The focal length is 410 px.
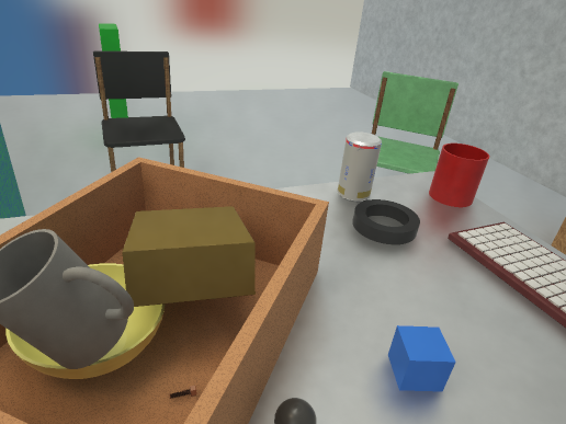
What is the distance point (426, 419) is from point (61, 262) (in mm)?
378

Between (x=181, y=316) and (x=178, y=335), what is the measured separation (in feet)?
0.106

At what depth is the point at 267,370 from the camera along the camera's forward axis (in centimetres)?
42.7

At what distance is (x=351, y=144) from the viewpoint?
76.6 cm

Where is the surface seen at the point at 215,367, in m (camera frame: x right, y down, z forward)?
(-0.075, 0.171, 0.450)

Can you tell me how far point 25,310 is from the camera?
30.6cm

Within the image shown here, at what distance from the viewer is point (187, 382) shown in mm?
430

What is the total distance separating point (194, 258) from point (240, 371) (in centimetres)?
12.7

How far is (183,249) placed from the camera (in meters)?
0.401

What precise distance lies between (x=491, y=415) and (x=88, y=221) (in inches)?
20.57

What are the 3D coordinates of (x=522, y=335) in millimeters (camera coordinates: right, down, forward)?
(308, 160, 539)

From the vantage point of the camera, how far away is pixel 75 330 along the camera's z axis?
0.337 meters

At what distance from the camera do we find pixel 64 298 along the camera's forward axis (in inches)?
12.72

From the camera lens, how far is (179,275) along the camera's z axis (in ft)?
1.332

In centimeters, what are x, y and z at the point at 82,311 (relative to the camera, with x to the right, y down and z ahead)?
(-16.7, 8.3, 33.8)

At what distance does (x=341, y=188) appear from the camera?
0.817 metres
